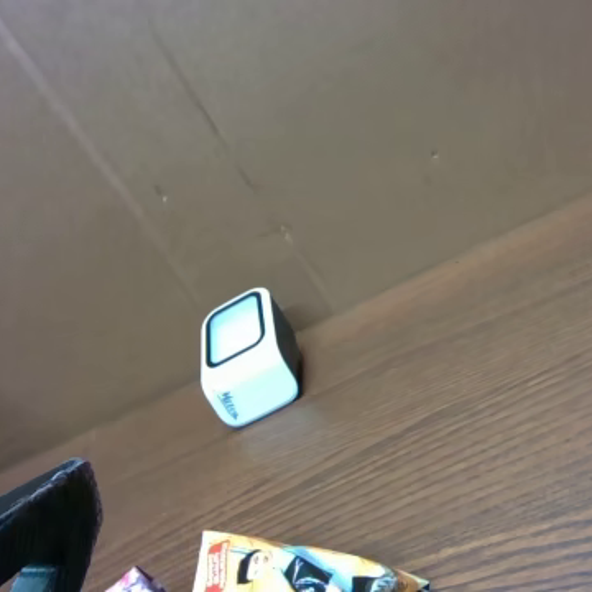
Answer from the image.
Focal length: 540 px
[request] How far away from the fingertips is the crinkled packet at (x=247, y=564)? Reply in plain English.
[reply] The straight-line distance between the gripper tips and the crinkled packet at (x=247, y=564) is 0.225 meters.
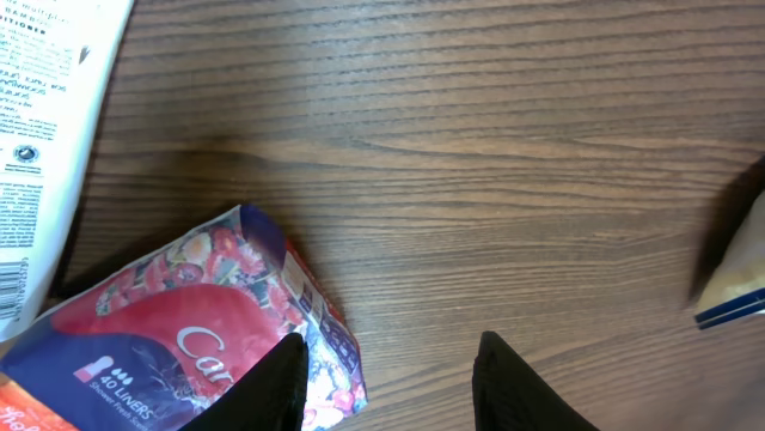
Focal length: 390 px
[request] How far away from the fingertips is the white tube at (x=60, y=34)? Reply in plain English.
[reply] The straight-line distance between the gripper tips and the white tube at (x=60, y=34) is 0.168 meters.
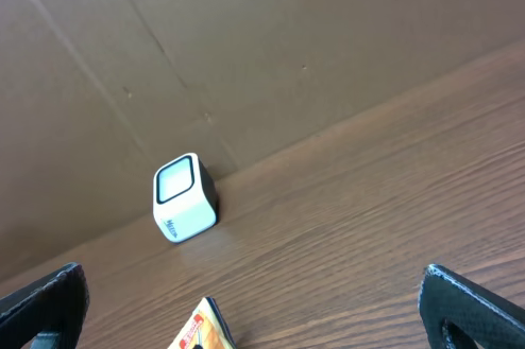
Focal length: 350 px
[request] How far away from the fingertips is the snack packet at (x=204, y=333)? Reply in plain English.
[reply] The straight-line distance between the gripper tips and the snack packet at (x=204, y=333) is 0.206 meters.
